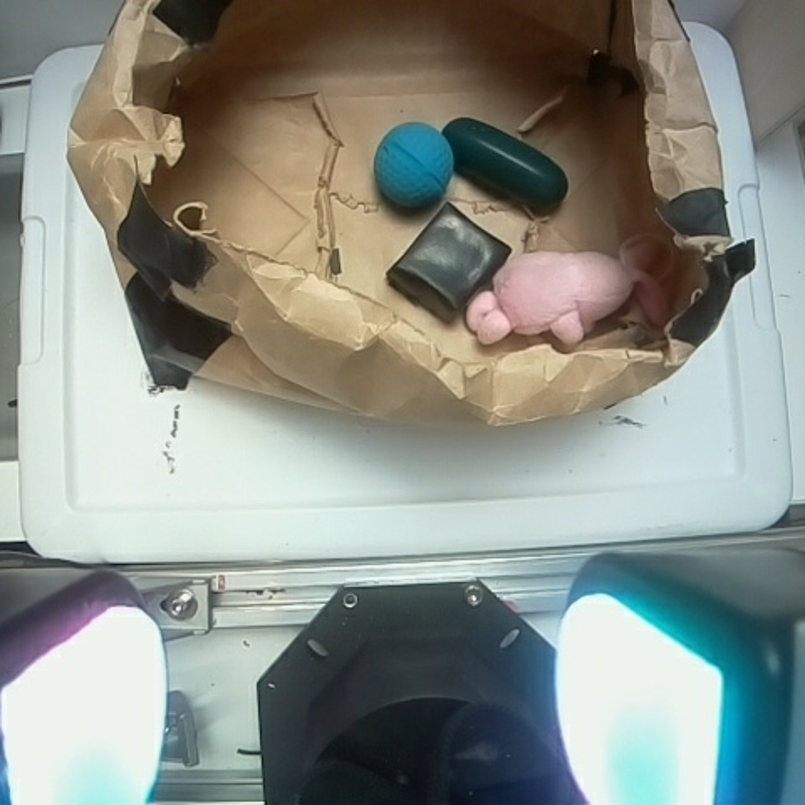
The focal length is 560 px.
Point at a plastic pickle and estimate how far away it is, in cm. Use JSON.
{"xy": [505, 161], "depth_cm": 28.2}
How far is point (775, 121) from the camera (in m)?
0.268
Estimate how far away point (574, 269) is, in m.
0.261
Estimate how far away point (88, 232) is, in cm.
31.3
